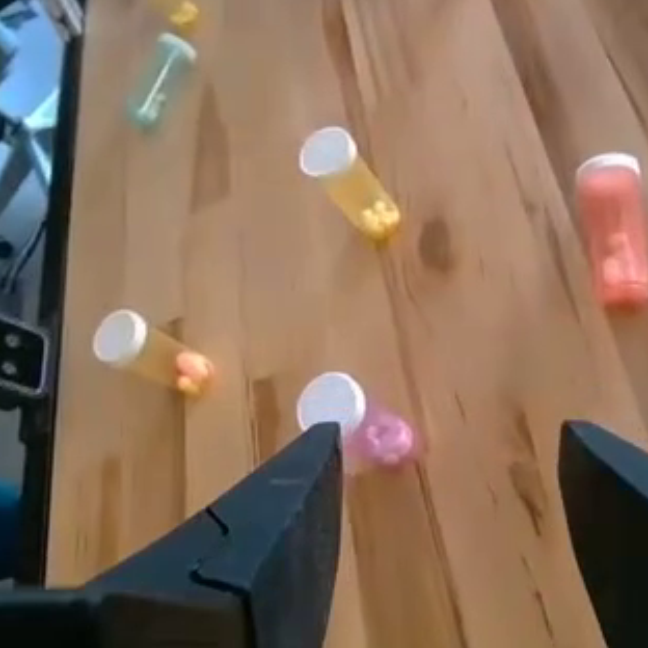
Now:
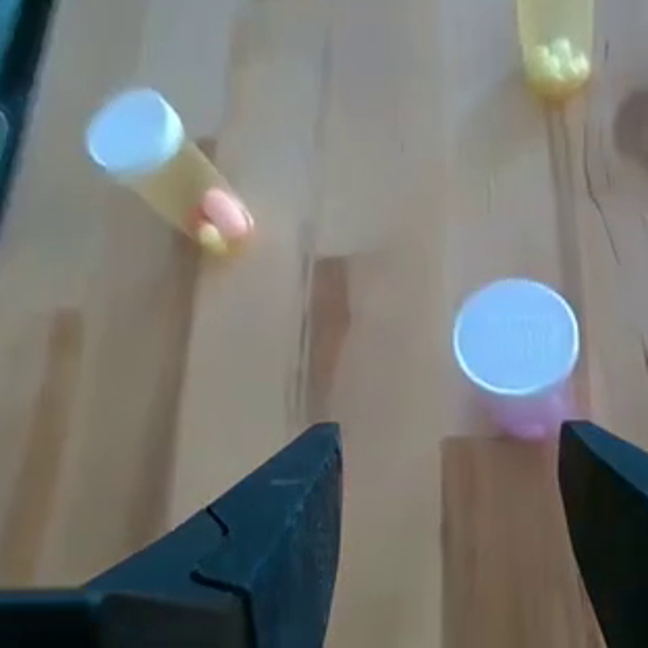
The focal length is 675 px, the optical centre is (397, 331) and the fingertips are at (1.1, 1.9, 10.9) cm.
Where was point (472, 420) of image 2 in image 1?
[359, 462]
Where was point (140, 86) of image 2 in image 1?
[120, 304]
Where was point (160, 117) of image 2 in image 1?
[131, 325]
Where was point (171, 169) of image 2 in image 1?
[147, 352]
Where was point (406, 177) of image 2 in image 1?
[300, 314]
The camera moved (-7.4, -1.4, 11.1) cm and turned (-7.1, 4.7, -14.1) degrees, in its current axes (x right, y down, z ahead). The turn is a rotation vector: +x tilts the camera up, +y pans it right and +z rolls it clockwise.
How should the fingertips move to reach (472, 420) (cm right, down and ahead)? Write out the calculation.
Match in image 1: (359, 462)
Lens distortion: small
With the camera's turn undone = (359, 462) rotated by (7.1, -4.7, 14.1) degrees = (284, 359)
Parallax in x = 284 − 472 = -188 px
Pixels from centre = 284 − 397 = -113 px
Depth = (focal length × move right − pixels from centre × move ahead) ÷ parallax = (675 × (-7.4) − (-113) × 11.1) ÷ (-188) = (-4995 − (-1254.3)) ÷ (-188) = -3740.7 ÷ (-188) = 19.9 cm
Right of the camera = (x − centre x) × depth ÷ focal length = (472 − 397) × 19.9 ÷ 675 = 2.2 cm
Down from the camera = (y − centre y) × depth ÷ focal length = (420 − 331) × 19.9 ÷ 675 = 2.6 cm
Offset = (right, down, depth) − fingertips = (2.2, 2.6, 19.9) − (1.1, 1.9, 10.9) = (1.1, 0.7, 9.0) cm
Between the fingers? no
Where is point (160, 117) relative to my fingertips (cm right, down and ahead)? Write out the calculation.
Match in image 1: (131, 325)
Lens distortion: small
With the camera's turn undone = (131, 325) rotated by (7.1, -4.7, 14.1) degrees = (81, 164)
Parallax in x = 81 − 160 = -79 px
Pixels from centre = 81 − 397 = -316 px
Depth = (focal length × move right − pixels from centre × move ahead) ÷ parallax = (675 × (-7.4) − (-316) × 11.1) ÷ (-79) = (-4995 − (-3507.6)) ÷ (-79) = -1487.4 ÷ (-79) = 18.8 cm
Right of the camera = (x − centre x) × depth ÷ focal length = (160 − 397) × 18.8 ÷ 675 = -6.6 cm
Down from the camera = (y − centre y) × depth ÷ focal length = (117 − 331) × 18.8 ÷ 675 = -6.0 cm
Offset = (right, down, depth) − fingertips = (-6.6, -6.0, 18.8) − (1.1, 1.9, 10.9) = (-7.7, -7.9, 7.9) cm
Between the fingers? no
